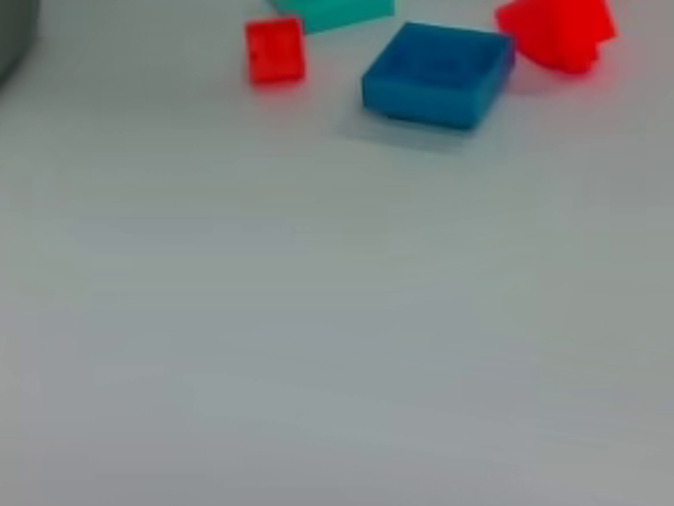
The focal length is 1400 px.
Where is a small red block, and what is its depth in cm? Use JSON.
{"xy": [273, 42], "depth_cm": 38.9}
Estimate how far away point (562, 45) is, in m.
0.370
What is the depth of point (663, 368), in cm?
28.2
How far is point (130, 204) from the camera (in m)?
0.352
